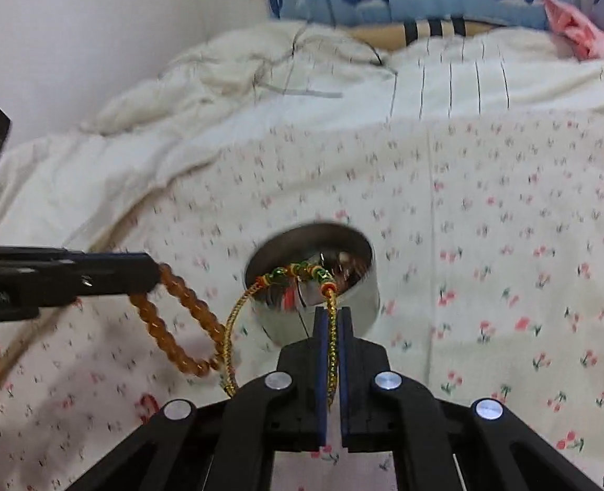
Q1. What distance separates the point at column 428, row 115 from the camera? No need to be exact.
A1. 0.49m.

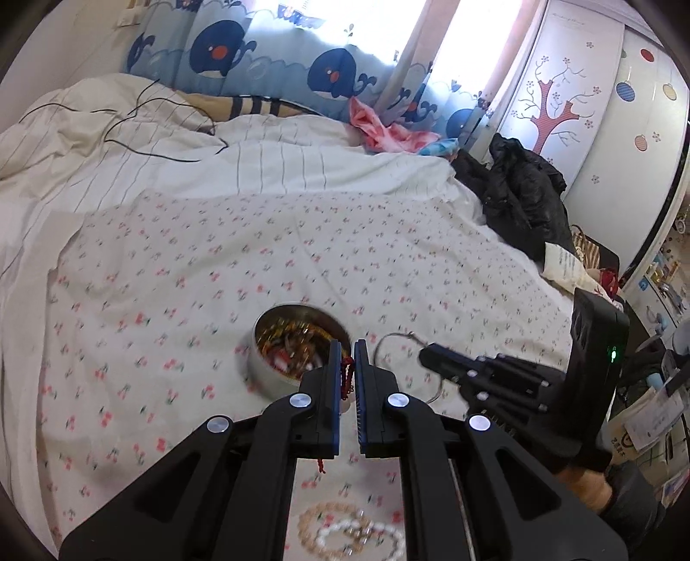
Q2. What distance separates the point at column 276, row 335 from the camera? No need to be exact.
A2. 0.26m.

